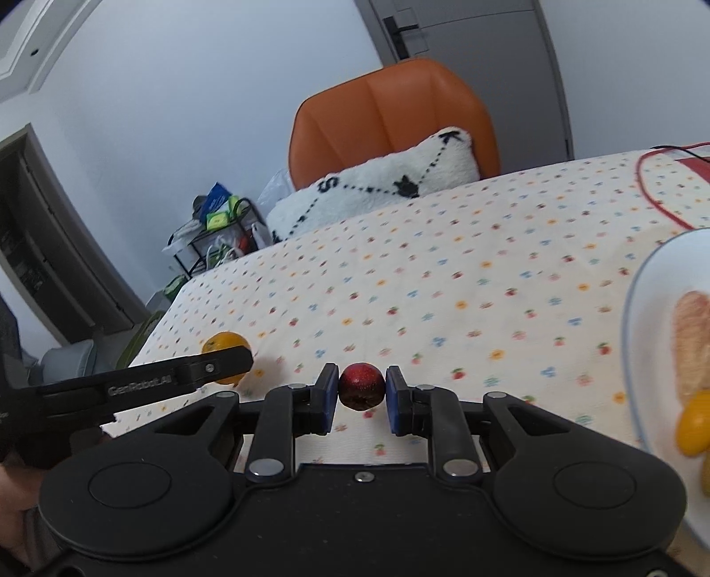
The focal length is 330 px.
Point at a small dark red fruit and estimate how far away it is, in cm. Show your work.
Location: (362, 385)
Edges: (361, 362), (361, 411)
Span in the image = 411 - 362 = 49 px
Real span ≈ 2.0 cm
Depth = focal length * real span / span in the image = 330 * 2.0 / 49 = 13.5 cm
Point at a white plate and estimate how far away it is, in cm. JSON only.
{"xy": [639, 284], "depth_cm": 12.8}
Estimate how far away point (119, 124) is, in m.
1.54
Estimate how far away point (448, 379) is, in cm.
18.4
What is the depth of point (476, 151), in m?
0.65
